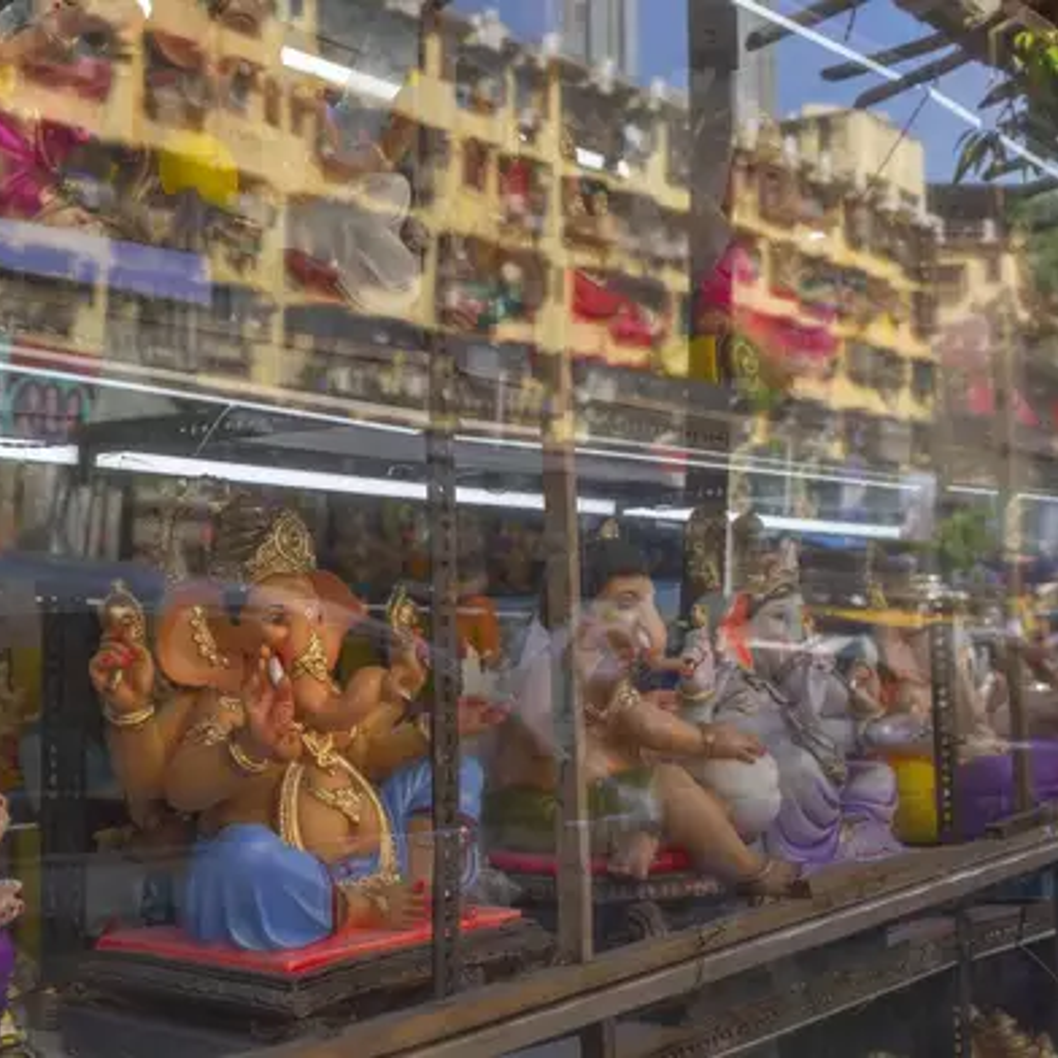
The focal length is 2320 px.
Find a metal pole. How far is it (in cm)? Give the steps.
Pixel: (565, 686)
Edge pixels: (560, 357), (576, 962)
Apparent span = sqrt((576 - 560)**2 + (962 - 357)**2) = 605 px
True span ~ 96.6 cm
Depth = focal length * true span / apparent span = 2320 * 96.6 / 605 = 370.4 cm
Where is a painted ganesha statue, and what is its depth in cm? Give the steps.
Pixel: (273, 740)
Edge pixels: (214, 519), (349, 924)
Apparent span = sqrt((349 - 214)**2 + (924 - 519)**2) = 427 px
True span ~ 61.5 cm
Depth = focal length * true span / apparent span = 2320 * 61.5 / 427 = 334.1 cm
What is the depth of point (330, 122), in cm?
377.9
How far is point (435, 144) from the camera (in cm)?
387.5
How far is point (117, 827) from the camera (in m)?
3.38
